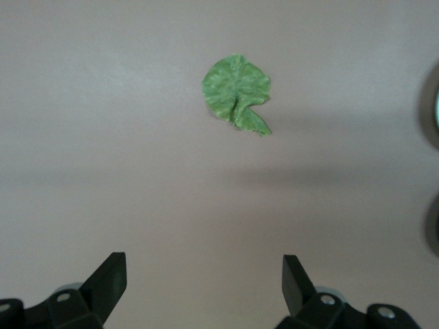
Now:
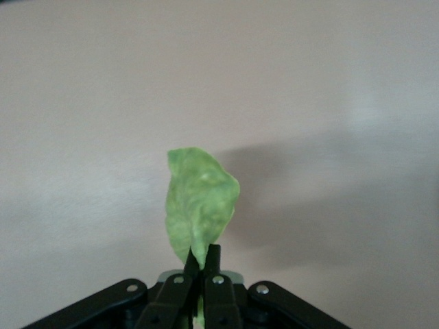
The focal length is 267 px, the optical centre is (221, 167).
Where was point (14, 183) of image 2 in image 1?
[170, 27]
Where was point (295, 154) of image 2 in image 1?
[332, 41]
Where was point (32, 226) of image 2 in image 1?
[177, 55]
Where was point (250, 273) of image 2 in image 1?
[291, 104]
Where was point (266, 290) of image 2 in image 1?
on the gripper
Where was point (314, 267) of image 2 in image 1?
[326, 108]
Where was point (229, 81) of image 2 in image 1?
out of view
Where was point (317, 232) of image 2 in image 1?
[332, 89]
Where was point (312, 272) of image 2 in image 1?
[324, 110]
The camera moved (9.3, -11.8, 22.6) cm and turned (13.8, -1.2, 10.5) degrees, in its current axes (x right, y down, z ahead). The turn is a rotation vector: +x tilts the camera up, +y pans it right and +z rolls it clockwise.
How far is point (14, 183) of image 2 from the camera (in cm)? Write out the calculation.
Match in image 1: (170, 27)
Lens distortion: small
With the camera's turn undone = (170, 27) rotated by (-13.8, 1.2, -10.5) degrees = (163, 111)
Shift in x = 163 − 14 = 149 px
Pixels from centre = 163 − 221 = -58 px
Depth = (focal length × move right − pixels from centre × move ahead) ÷ shift = (267 × 9.3 − (-58) × 22.6) ÷ 149 = (2483.1 − (-1310.8)) ÷ 149 = 3793.9 ÷ 149 = 25.5 cm
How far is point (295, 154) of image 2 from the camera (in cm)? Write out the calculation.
Match in image 1: (332, 41)
Lens distortion: small
With the camera's turn undone = (332, 41) rotated by (-13.8, 1.2, -10.5) degrees = (311, 95)
Shift in y = 95 − 154 = -59 px
Pixels from centre = 95 − 167 = -72 px
Depth = (focal length × move down − pixels from centre × move ahead) ÷ shift = (267 × (-11.8) − (-72) × 22.6) ÷ (-59) = (-3150.6 − (-1627.2)) ÷ (-59) = -1523.4 ÷ (-59) = 25.8 cm
